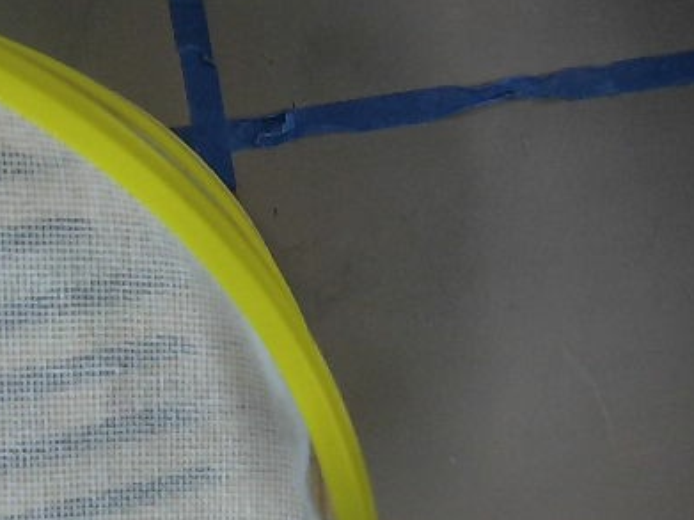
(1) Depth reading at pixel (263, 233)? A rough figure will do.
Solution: 248 millimeters
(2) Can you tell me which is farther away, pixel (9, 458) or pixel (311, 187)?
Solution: Pixel (311, 187)
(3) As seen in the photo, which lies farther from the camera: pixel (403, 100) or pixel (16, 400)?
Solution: Pixel (403, 100)
